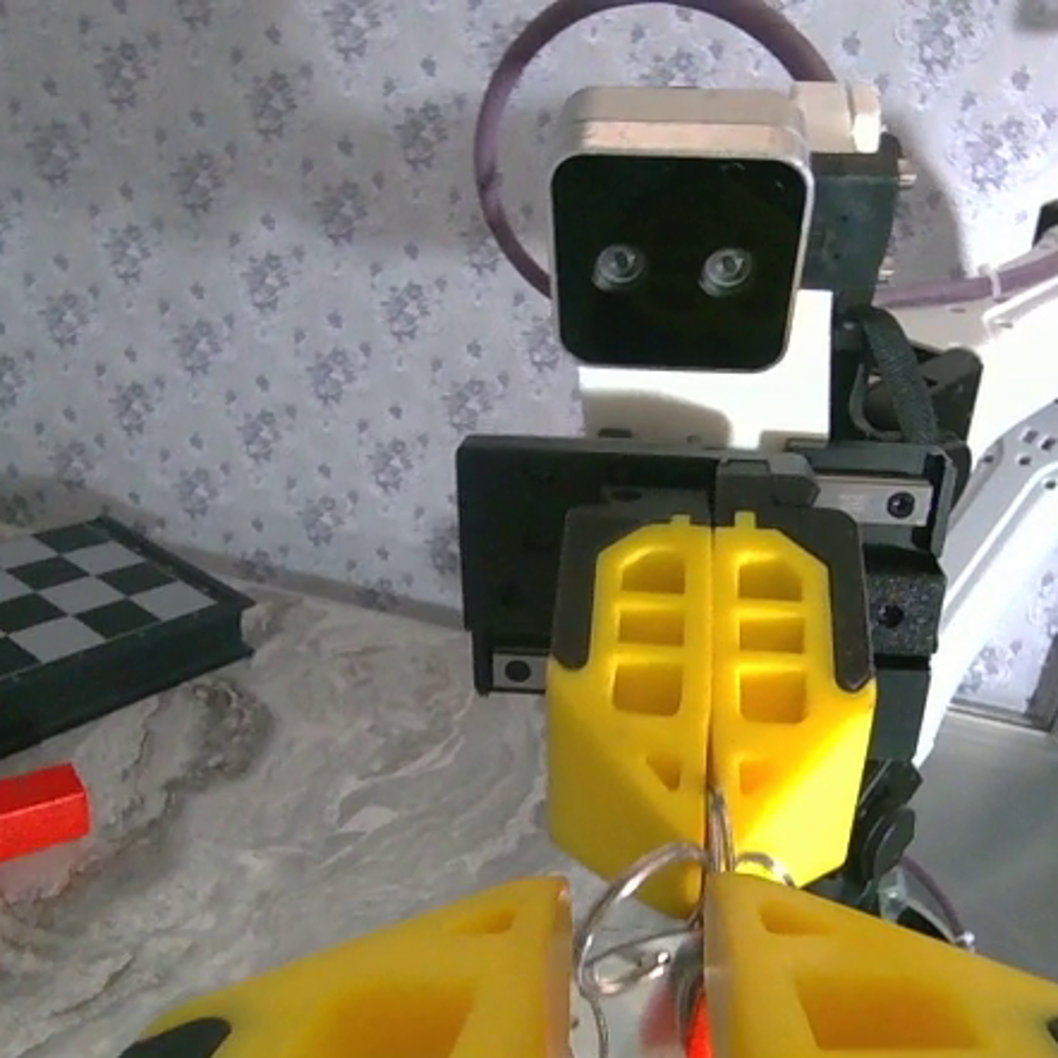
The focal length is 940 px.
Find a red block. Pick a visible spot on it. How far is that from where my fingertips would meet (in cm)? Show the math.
Where the fingertips would meet: at (635, 929), depth ≈ 9.3 cm
Red block: at (1, 819), depth ≈ 46.0 cm
Forward = object depth - fingertip depth = 46.0 - 9.3 = 36.7 cm
Right of the fingertips ≈ -30.8 cm
Down from the fingertips ≈ 8.6 cm
Total distance = √(forward² + right² + down²) = √(36.7² + (-30.8)² + 8.6²) = 48.7 cm
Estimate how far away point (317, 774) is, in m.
0.575
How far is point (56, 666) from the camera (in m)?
0.554
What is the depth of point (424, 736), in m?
0.630
